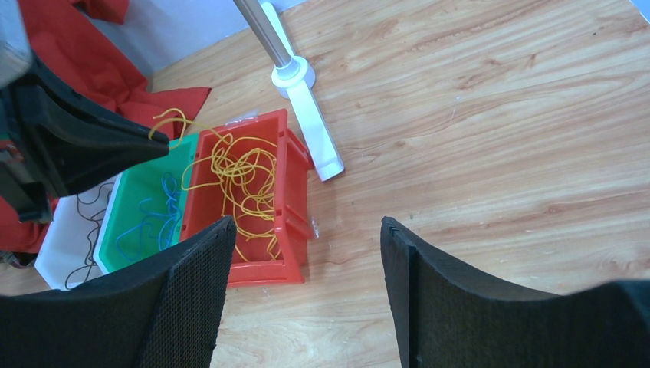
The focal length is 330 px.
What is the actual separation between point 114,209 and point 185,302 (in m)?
0.377

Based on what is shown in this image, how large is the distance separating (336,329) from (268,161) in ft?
0.730

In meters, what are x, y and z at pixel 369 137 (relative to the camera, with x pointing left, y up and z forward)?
(-0.058, 0.053, 0.397)

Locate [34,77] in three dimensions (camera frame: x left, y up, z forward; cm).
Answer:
(15.3, 5.6, 17.4)

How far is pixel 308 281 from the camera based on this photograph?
0.352 m

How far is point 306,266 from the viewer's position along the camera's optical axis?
0.360m

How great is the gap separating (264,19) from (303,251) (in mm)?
269

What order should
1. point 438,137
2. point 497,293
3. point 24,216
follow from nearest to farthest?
point 497,293, point 24,216, point 438,137

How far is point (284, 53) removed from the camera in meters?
0.430

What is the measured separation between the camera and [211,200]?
1.252ft

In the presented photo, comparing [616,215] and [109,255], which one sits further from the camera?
[109,255]

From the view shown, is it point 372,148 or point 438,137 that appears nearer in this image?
point 438,137

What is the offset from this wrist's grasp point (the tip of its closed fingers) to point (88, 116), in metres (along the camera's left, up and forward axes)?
(0.146, 0.062, 0.063)

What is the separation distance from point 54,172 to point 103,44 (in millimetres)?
432

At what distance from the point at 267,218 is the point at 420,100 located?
0.759 ft

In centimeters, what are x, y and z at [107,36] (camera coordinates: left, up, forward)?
(38.2, 25.9, 58.2)

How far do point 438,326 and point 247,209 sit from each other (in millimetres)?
352

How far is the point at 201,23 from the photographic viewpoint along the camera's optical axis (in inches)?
22.95

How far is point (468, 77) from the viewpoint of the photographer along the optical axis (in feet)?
1.239

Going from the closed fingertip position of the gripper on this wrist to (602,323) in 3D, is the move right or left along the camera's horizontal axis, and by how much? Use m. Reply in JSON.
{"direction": "right", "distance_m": 0.037}

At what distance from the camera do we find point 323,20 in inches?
20.60

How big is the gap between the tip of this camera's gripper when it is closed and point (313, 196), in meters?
0.245

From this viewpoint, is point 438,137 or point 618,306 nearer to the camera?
point 618,306

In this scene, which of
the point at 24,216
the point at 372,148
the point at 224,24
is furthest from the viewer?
the point at 224,24

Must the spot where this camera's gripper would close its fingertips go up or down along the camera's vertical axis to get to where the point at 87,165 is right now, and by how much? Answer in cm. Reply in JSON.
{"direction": "up", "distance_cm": 3.1}

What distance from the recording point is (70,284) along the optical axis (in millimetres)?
427

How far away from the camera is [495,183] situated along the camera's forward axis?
12.54 inches
